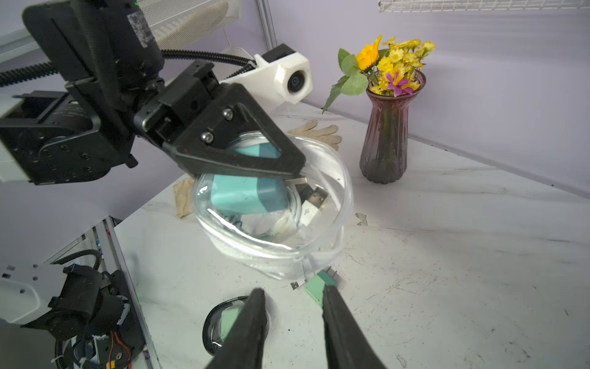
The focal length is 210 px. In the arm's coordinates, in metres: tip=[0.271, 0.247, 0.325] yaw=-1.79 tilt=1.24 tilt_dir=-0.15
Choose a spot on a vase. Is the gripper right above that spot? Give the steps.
Vase: at (384, 154)
Where the gripper would land: (330, 365)
Gap right in the image ~ 0.156 m
Gap up in the image ~ 0.316 m
Image right, in the arm's axes = (cos(yaw), sin(yaw)) = (cos(-1.79), sin(-1.79)) = (-0.217, -0.976)
Image up, in the arm's axes = (-sin(yaw), cos(yaw)) = (0.976, -0.217)
Move = gap right * image right + gap up * image up = 0.156 * (-0.217, -0.976) + 0.316 * (0.976, -0.217) = (0.275, -0.221) m
Target = tip + move = (0.271, 0.247) + (0.275, -0.221) = (0.546, 0.026) m
Length of the move = sqrt(0.275**2 + (-0.221)**2) = 0.353 m
Lined up (within 0.02 m)? 0.353 >= 0.02, so no
